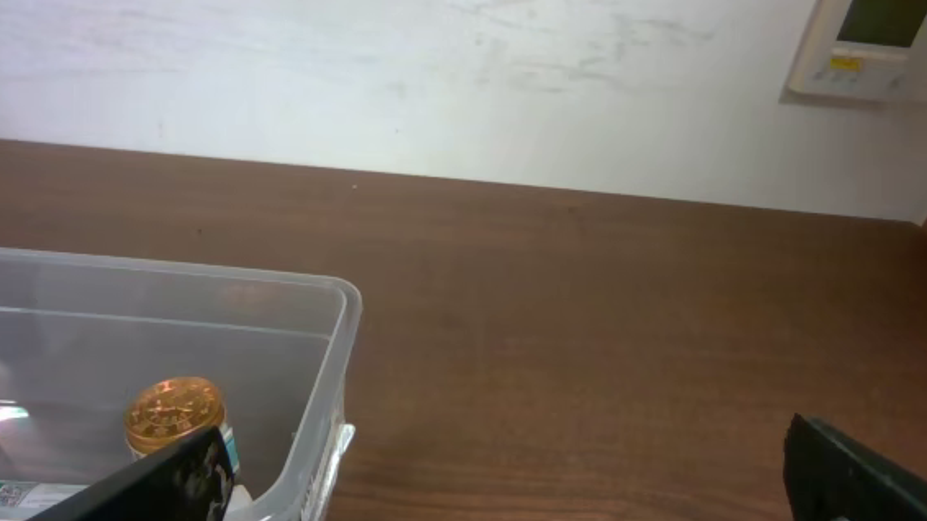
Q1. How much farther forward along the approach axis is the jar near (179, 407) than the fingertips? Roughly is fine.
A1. About 12cm along the axis.

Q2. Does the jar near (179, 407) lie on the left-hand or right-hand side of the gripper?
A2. Should be left.

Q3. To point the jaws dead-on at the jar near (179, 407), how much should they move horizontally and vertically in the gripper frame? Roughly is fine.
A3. Shift 14cm left and 9cm down.

